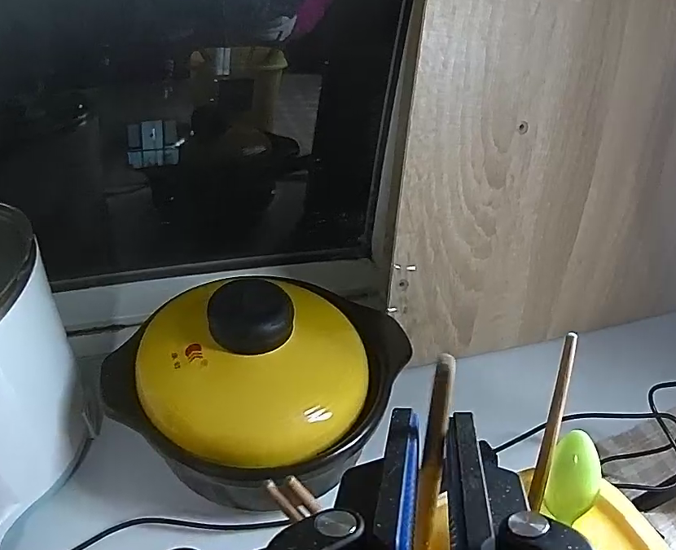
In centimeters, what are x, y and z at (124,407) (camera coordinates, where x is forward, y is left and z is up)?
(26.8, 12.7, -7.4)

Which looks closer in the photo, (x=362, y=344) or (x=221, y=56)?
(x=362, y=344)

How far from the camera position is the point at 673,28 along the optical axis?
1.074 feet

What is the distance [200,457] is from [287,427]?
2.01 inches

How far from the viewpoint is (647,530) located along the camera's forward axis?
0.493 feet

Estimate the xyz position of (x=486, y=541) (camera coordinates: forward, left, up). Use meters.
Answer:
(0.073, -0.023, -0.045)

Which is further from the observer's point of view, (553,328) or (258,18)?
(553,328)

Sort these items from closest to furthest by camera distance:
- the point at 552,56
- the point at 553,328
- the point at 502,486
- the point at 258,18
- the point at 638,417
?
the point at 502,486 → the point at 552,56 → the point at 258,18 → the point at 638,417 → the point at 553,328

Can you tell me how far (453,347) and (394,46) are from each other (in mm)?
258

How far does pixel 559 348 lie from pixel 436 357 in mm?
141

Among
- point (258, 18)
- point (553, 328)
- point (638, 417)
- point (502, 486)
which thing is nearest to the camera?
point (502, 486)

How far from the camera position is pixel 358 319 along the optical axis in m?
0.342

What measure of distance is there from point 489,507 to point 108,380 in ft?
0.875

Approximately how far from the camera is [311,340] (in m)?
0.297

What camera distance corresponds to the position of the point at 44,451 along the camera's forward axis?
26.7 centimetres

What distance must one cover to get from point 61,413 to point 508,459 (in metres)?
0.324

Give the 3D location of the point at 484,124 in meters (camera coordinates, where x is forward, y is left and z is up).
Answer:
(0.330, -0.099, 0.106)

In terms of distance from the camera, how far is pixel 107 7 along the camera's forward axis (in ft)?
1.001

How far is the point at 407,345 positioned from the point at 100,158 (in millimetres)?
287

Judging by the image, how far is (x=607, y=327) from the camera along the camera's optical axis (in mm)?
491

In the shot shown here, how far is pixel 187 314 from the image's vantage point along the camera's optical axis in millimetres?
306

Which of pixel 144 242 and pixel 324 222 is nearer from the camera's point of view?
pixel 144 242

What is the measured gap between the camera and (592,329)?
48.3 cm
